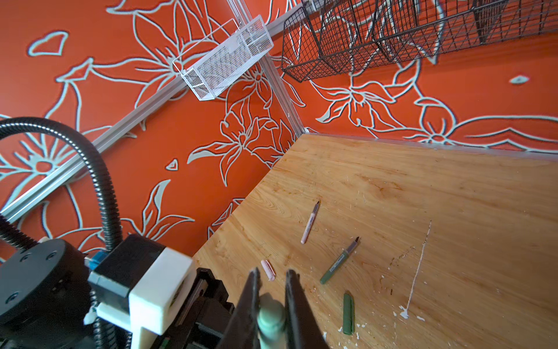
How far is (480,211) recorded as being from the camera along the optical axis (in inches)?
13.85

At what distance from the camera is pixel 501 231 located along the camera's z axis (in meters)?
0.321

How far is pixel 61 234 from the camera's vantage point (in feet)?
1.682

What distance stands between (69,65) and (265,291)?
2.266ft

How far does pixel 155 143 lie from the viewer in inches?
23.53

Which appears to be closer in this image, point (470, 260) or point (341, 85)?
point (470, 260)

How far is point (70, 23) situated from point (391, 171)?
85.0 centimetres

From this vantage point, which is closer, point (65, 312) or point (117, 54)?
point (65, 312)

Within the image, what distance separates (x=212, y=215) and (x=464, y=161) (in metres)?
0.748

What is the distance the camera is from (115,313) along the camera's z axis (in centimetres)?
11.6

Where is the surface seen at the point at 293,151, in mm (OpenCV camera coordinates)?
(86, -69, 811)

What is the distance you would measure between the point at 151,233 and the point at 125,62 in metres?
0.479

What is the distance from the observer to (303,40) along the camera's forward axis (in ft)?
1.890

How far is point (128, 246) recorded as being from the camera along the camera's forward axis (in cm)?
11.8

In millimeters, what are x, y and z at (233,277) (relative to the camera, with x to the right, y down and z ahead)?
(-107, 277, 535)

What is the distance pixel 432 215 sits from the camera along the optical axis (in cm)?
38.7

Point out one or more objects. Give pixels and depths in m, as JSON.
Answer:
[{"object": "pink pen", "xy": [309, 224], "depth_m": 0.516}, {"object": "dark green cap", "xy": [348, 313], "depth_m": 0.343}, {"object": "light green pen cap", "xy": [270, 314], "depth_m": 0.072}, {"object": "pink cap", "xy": [268, 270], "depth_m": 0.483}, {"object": "dark green pen", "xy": [339, 261], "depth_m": 0.411}]

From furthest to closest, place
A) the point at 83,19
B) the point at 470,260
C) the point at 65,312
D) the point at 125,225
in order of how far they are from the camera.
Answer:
the point at 125,225 > the point at 83,19 > the point at 470,260 > the point at 65,312
